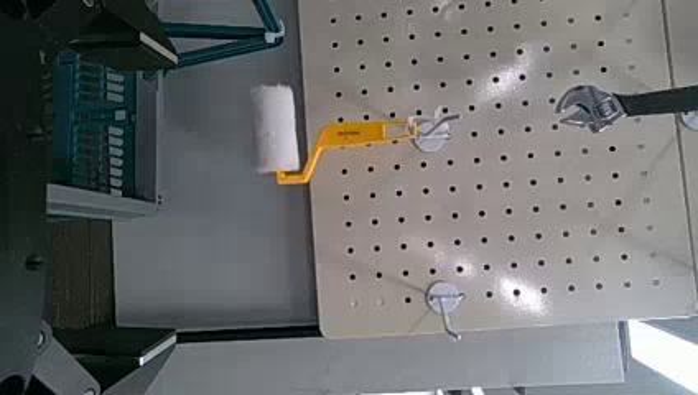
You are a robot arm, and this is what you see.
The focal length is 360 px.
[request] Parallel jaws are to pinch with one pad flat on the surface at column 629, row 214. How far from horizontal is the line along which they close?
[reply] 89°
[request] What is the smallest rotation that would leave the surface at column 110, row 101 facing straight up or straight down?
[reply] 7°
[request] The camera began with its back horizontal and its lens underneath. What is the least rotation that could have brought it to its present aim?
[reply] 6°
